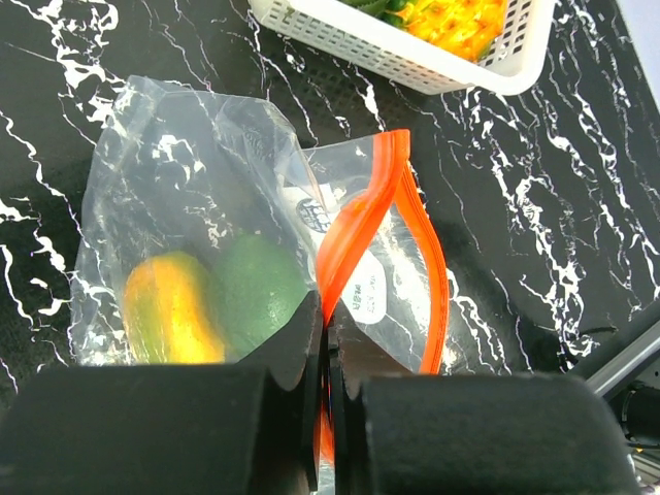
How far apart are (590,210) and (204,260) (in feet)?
1.437

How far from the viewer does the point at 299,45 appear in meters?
0.368

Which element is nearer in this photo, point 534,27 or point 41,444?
point 41,444

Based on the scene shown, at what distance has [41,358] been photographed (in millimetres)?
293

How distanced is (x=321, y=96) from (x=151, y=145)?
0.156 metres

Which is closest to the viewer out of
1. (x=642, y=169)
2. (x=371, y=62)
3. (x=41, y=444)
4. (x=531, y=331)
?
(x=41, y=444)

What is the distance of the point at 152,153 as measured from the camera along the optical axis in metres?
0.328

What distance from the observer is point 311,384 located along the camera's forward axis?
0.072m

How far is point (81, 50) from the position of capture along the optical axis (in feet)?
1.022

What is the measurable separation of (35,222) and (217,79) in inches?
7.13

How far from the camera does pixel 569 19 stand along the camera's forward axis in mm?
477

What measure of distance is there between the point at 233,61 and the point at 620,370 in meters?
0.541

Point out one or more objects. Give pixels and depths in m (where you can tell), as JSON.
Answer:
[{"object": "yellow-orange fruit", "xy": [167, 306], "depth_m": 0.320}, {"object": "green fruit", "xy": [256, 291], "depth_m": 0.336}, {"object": "clear zip-top bag", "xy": [196, 206]}]

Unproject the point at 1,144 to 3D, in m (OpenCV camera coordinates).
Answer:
(-0.242, -0.078, 0.292)

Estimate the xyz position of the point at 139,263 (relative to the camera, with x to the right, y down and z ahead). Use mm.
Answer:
(-154, 10, 322)

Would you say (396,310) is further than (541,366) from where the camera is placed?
No

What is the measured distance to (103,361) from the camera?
0.309 m

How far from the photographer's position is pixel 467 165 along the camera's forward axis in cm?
42.0
